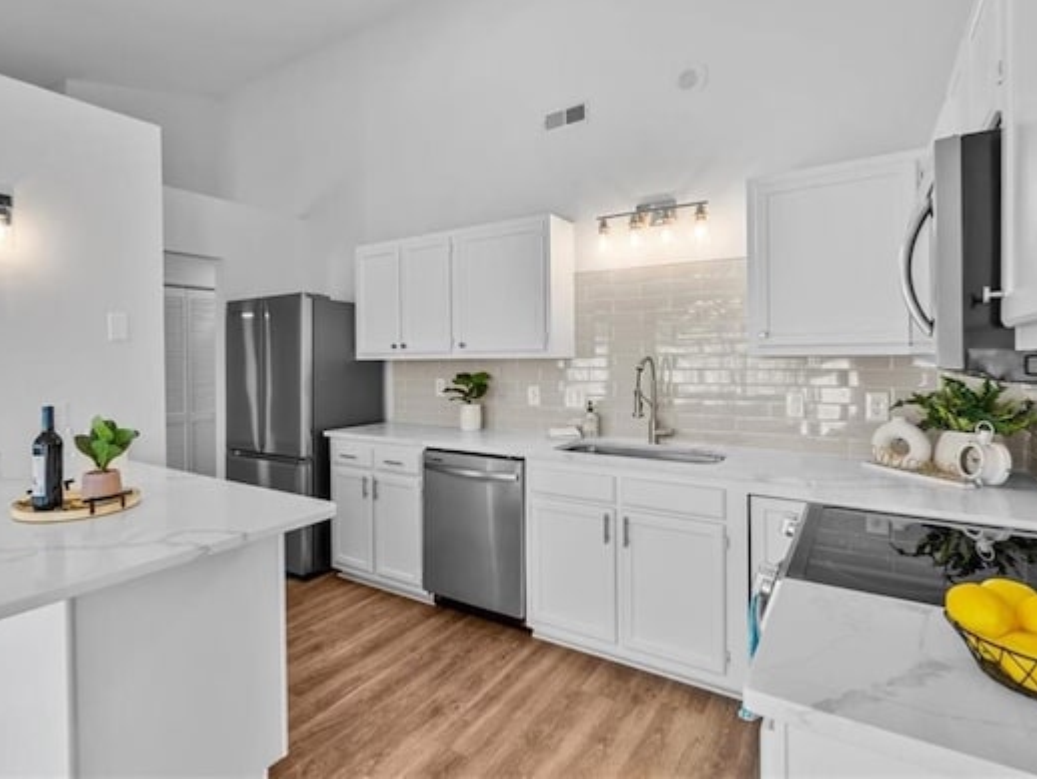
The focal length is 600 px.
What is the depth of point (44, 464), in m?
1.703
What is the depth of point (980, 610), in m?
0.861
